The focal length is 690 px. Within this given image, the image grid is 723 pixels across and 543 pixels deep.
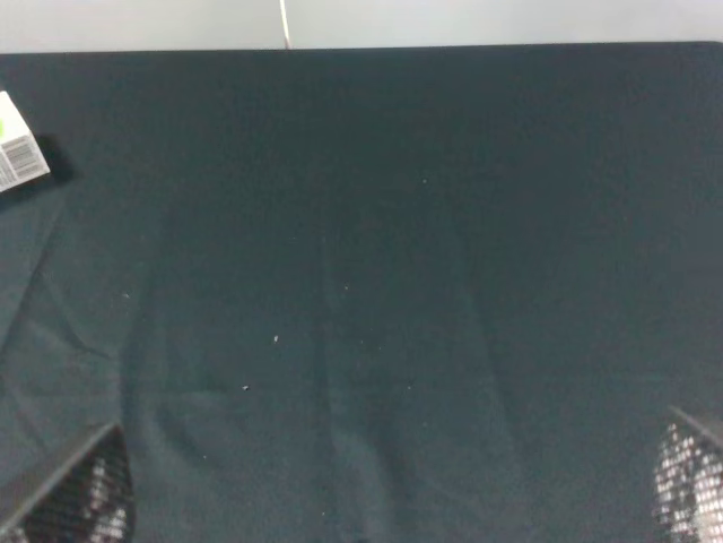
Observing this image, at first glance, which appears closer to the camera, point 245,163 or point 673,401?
point 673,401

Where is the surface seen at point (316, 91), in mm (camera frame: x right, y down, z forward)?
(-41, -161, 612)

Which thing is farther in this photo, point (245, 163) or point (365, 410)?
point (245, 163)

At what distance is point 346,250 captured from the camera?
489 mm

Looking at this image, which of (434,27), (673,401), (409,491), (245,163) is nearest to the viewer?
(409,491)

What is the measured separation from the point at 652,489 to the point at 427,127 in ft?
1.07

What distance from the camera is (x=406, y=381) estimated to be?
41.9 centimetres

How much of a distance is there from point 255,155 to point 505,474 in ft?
1.04

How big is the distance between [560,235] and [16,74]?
50.4 cm

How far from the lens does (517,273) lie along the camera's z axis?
47.1cm

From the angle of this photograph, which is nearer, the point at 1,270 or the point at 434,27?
the point at 1,270

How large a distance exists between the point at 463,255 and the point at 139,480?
0.25 m

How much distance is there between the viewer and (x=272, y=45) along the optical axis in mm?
654

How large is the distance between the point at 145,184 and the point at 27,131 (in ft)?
0.30

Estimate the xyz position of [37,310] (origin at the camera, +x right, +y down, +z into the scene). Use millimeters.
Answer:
(-216, 25, 461)

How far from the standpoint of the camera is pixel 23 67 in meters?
0.64

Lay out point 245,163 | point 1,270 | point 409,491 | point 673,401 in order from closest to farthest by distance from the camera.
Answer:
point 409,491 < point 673,401 < point 1,270 < point 245,163

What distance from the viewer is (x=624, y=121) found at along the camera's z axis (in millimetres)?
574

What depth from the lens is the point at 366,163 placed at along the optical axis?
54.9 centimetres

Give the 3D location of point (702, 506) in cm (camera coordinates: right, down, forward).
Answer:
(5.1, 3.5, 10.5)

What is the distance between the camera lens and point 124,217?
1.691 ft

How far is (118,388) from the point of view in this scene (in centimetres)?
42.2

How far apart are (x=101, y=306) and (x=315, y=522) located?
8.23 inches
